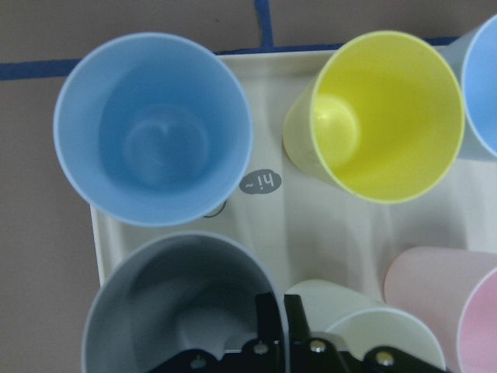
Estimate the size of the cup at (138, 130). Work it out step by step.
True size ≈ 7.5 cm
Opposite edges: (53, 134), (251, 125)
Apparent size = √((251 − 53)² + (134 − 125)²) = 198 px
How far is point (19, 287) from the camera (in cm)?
21.0
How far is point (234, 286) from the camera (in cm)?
20.8
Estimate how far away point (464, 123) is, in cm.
16.8
